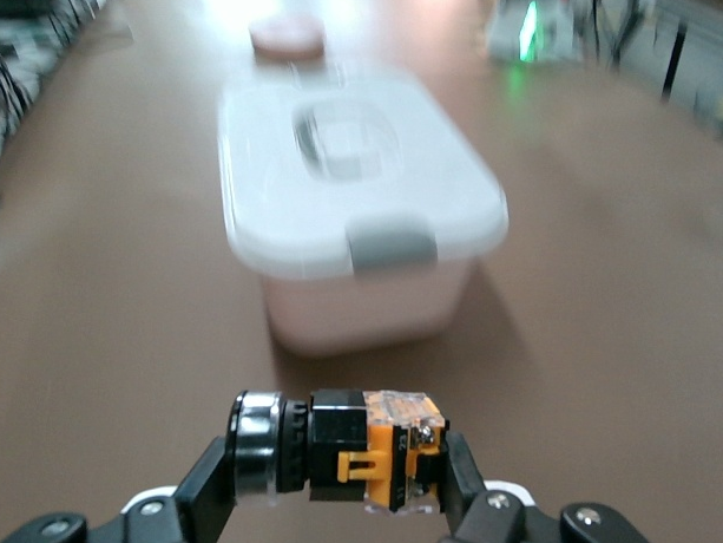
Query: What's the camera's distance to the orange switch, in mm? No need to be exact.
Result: 134 mm
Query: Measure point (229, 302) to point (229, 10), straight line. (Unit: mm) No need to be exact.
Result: 1156 mm
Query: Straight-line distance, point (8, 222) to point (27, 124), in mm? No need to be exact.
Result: 292 mm
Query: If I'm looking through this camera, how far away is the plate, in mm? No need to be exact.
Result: not in this picture
